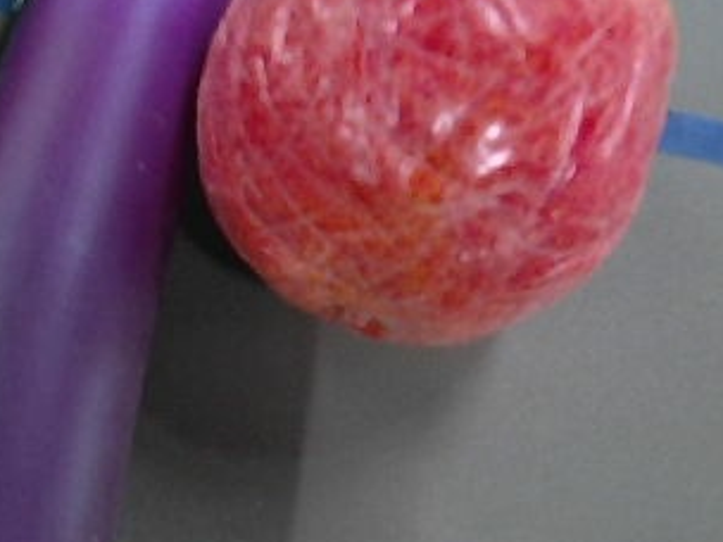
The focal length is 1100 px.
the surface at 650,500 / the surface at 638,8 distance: 10.3 cm
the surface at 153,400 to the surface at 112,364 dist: 3.4 cm
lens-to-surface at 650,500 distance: 22.2 cm
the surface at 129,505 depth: 19.8 cm
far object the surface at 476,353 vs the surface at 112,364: The surface at 476,353
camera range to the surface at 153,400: 20.4 cm
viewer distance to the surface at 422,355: 21.9 cm
